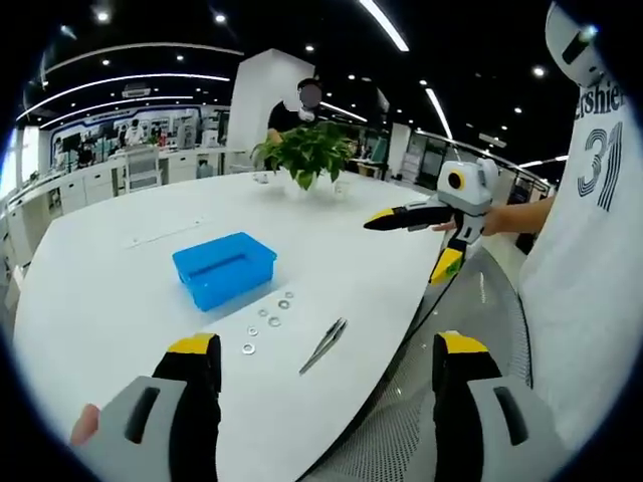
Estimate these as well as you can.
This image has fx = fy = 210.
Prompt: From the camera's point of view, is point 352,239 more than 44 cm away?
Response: Yes

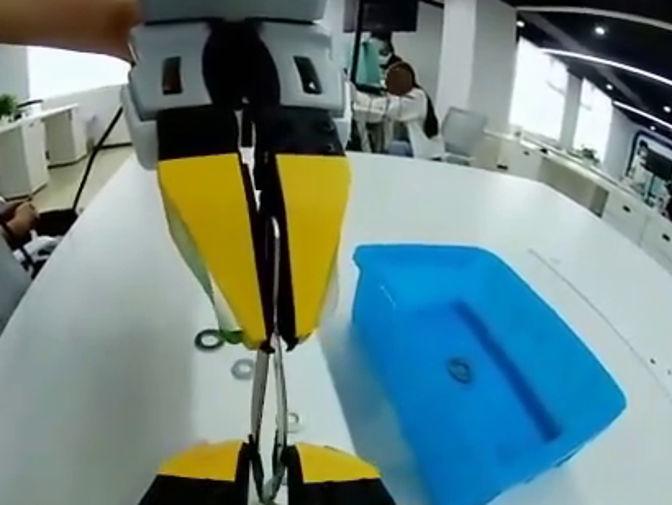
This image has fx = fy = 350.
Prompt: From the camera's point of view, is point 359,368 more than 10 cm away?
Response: Yes

